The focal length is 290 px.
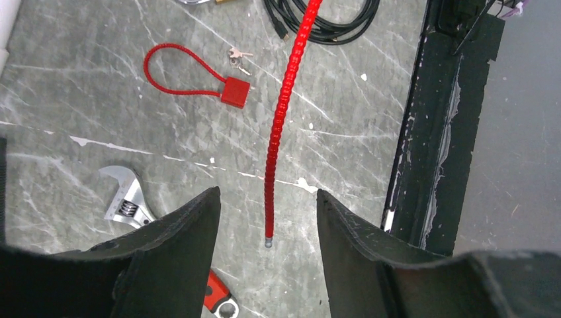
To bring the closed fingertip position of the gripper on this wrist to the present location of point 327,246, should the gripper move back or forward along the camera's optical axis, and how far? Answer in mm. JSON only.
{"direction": "back", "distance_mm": 39}

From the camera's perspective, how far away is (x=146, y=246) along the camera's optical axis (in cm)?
7.6

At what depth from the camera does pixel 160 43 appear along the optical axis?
368 millimetres

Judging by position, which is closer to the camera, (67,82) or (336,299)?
(336,299)

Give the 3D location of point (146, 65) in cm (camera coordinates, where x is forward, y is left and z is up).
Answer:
(36.2, 17.0, 12.1)

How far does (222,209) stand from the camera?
0.383 meters

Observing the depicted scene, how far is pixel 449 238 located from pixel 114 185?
48.3cm

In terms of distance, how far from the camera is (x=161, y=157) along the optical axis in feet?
1.214

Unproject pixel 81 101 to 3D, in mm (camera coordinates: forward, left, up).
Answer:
(355, 249, 75)

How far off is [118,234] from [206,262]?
0.997 feet

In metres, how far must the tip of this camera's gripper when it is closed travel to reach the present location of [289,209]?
0.253

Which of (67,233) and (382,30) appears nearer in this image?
(67,233)

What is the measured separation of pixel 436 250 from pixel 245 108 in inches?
13.86

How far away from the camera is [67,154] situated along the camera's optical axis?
353 mm

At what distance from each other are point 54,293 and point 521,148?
23.12 inches

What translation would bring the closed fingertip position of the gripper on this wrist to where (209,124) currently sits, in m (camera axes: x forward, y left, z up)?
(0.230, 0.087, 0.066)

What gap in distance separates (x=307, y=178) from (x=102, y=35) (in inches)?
12.73

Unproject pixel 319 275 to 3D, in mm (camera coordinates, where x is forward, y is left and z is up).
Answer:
(405, -56, -162)

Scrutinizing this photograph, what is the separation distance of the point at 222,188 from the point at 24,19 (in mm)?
315

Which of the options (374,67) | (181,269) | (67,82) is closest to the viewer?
(181,269)

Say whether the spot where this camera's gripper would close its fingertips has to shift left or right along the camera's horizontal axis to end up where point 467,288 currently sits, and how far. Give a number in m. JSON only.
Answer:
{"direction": "right", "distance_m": 0.029}

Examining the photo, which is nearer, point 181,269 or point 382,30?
point 181,269

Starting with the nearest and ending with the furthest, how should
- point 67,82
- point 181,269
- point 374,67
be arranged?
point 181,269
point 67,82
point 374,67

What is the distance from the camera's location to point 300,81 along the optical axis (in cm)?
39.6

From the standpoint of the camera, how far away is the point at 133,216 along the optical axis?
355 millimetres

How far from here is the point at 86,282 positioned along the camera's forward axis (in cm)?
4.8

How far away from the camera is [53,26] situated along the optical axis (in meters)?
0.349
